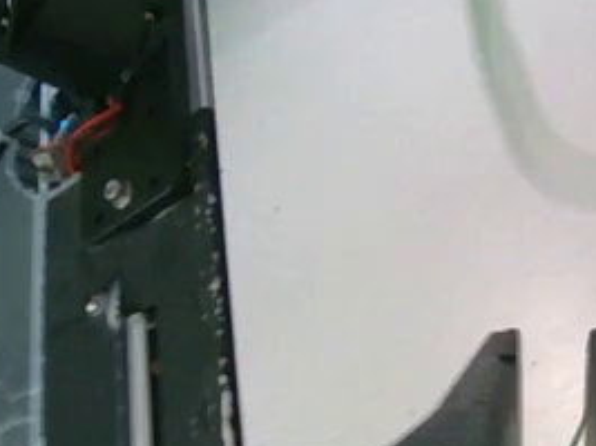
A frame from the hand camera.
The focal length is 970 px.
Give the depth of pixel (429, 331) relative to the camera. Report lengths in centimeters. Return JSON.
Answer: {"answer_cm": 34.3}
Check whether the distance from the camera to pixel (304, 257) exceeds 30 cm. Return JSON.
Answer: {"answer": true}
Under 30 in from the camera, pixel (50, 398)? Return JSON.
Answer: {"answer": true}
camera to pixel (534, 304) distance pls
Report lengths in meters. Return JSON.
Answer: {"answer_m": 0.314}
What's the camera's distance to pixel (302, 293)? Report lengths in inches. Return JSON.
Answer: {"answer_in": 15.6}
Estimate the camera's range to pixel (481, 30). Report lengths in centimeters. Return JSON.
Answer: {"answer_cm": 37.1}
